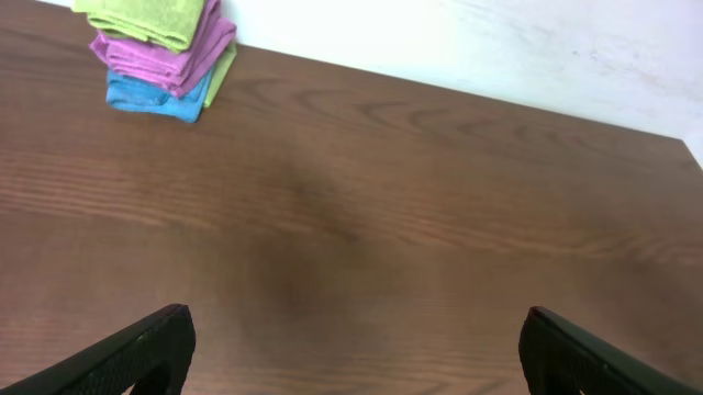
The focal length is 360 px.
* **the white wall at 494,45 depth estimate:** 0.67 meters
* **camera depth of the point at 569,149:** 0.74 meters
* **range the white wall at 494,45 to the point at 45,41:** 0.73 meters
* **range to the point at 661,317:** 0.59 meters
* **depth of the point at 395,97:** 0.66 meters
